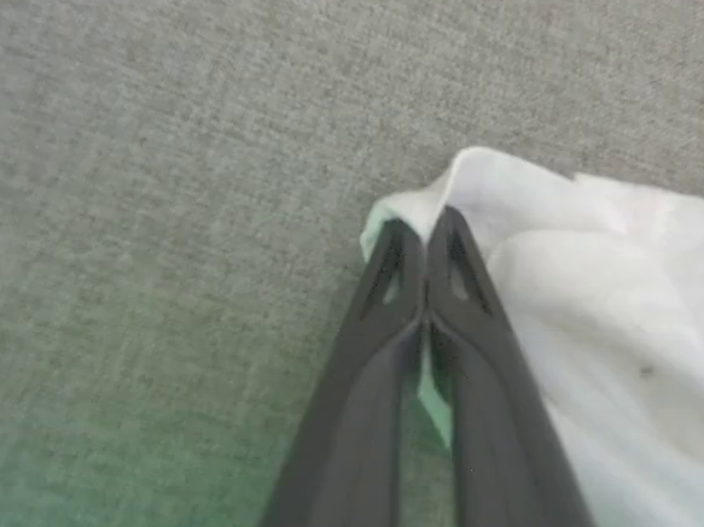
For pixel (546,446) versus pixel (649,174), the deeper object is pixel (649,174).
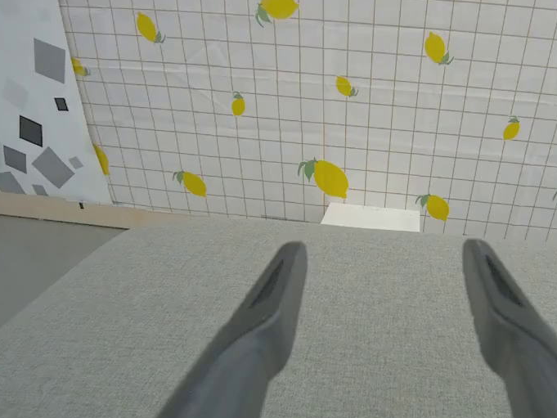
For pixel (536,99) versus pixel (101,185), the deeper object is pixel (101,185).
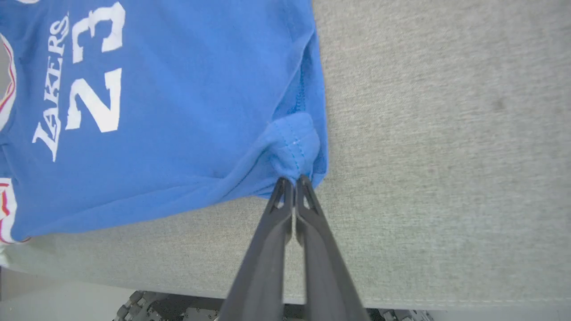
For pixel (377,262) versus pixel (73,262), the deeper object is pixel (73,262).
